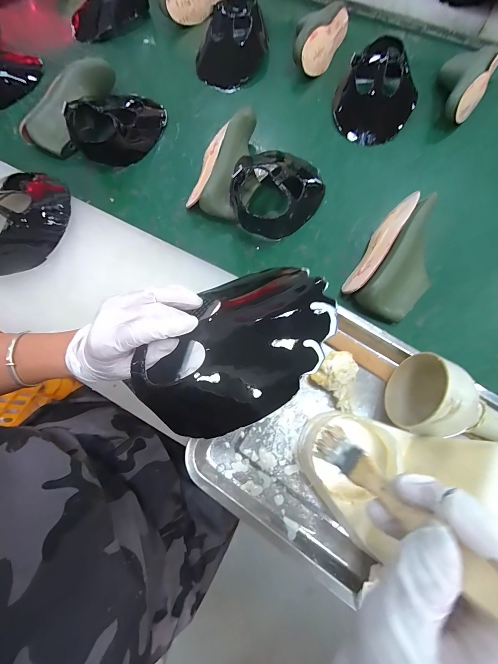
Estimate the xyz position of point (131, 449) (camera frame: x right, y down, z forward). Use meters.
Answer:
(-0.170, 0.169, 0.405)

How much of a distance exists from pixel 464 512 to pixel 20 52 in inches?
46.08

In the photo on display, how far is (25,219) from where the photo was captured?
17.26 inches

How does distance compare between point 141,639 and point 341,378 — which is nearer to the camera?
point 141,639

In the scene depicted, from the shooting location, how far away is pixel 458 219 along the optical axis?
1.732ft

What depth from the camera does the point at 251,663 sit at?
0.876 m

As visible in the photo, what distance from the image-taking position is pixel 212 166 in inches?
20.24

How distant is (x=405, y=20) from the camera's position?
2.212 feet

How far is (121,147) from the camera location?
22.61 inches

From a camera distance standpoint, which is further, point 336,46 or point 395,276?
point 336,46

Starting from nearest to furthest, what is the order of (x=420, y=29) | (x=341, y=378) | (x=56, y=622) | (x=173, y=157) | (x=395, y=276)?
(x=56, y=622) → (x=341, y=378) → (x=395, y=276) → (x=173, y=157) → (x=420, y=29)

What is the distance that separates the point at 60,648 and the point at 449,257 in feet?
2.139

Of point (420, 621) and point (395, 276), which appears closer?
point (420, 621)

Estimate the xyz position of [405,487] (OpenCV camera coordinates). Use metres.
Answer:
(0.082, 0.082, 0.148)

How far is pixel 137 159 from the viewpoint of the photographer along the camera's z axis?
59.9 cm

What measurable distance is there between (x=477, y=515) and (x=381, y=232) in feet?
1.455

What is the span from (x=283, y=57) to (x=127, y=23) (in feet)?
1.359

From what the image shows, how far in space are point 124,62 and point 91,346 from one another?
97.3 cm

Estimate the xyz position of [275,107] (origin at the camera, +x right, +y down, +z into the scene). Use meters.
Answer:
(0.058, -0.498, 0.624)

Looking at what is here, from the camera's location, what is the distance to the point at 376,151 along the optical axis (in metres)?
0.574

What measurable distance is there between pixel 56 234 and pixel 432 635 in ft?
2.006

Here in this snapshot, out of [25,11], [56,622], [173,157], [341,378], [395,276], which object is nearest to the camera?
[56,622]

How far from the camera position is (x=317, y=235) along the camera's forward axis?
514mm
